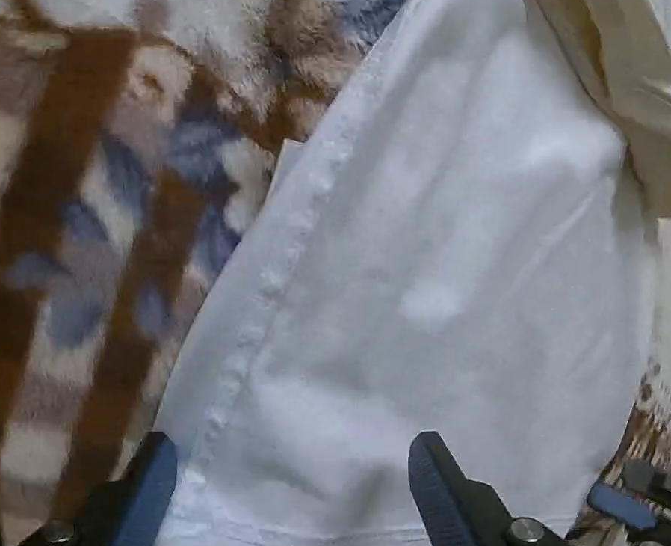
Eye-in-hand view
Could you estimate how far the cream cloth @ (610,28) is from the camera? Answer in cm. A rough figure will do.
About 14 centimetres.

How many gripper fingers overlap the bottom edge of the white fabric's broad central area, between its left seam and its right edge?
One gripper finger is visible in front of that area.

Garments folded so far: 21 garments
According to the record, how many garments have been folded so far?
21 garments

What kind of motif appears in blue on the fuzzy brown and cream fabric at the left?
Flowers and leaves

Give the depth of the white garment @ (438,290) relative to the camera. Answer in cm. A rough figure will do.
About 13 centimetres.

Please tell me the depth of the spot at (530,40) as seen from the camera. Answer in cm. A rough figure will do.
About 14 centimetres.

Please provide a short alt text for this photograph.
A white fabric item lies on patterned bedding in front of a robotic gripper.

